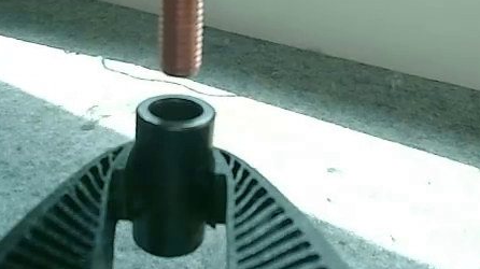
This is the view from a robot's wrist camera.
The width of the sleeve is 2.1 cm.
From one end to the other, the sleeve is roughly 4.0 cm.
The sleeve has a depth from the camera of 11.1 cm.
